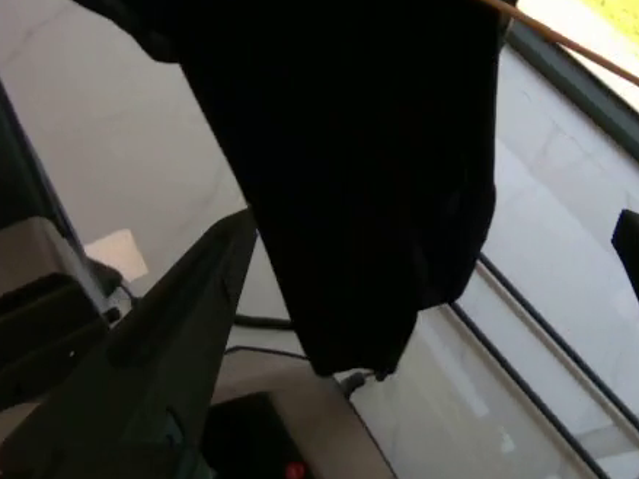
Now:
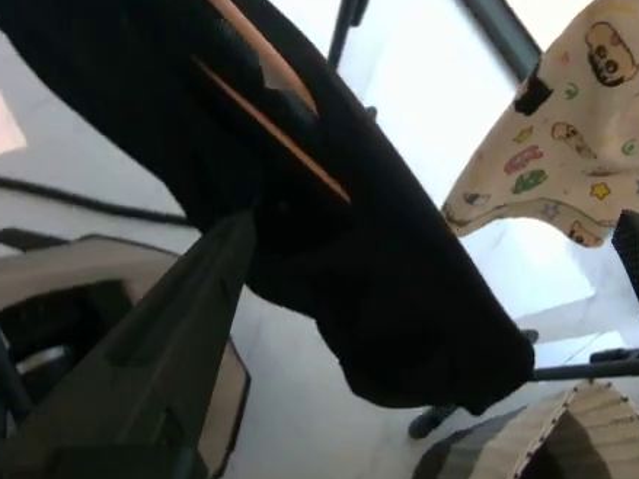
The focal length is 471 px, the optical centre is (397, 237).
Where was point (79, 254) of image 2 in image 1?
[226, 367]
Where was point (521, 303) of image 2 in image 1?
out of view
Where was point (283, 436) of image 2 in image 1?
out of view
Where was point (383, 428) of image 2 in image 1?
out of view
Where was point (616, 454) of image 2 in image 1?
out of view
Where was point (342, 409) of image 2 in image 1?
out of view
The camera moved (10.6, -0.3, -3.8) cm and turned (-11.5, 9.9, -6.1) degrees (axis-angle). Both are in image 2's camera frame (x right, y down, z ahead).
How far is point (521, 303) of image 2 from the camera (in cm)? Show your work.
Match in image 1: out of view, so can't triangulate
Depth by eye ≈ 127.3 cm
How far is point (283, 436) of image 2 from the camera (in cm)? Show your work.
Match in image 1: out of view, so can't triangulate
Depth by eye ≈ 98.6 cm
